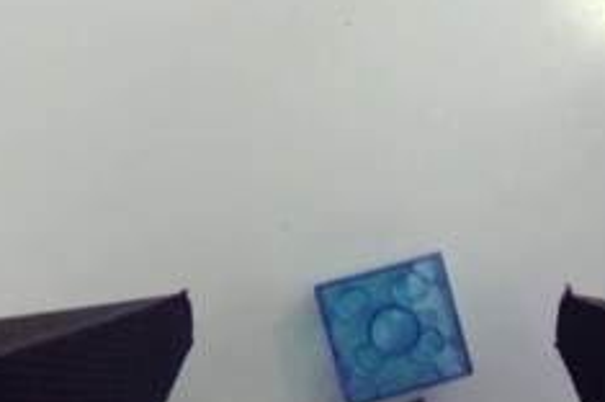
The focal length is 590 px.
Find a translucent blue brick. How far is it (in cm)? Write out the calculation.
Pixel: (387, 305)
Edge pixels: (330, 347), (454, 313)
Apparent span = sqrt((454 - 330)^2 + (347 - 313)^2) = 129 px
Real span ≈ 3.1 cm
Depth = focal length * real span / apparent span = 590 * 3.1 / 129 = 14.2 cm
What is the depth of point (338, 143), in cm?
16.4
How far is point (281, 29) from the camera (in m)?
0.17
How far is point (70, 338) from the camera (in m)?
0.07
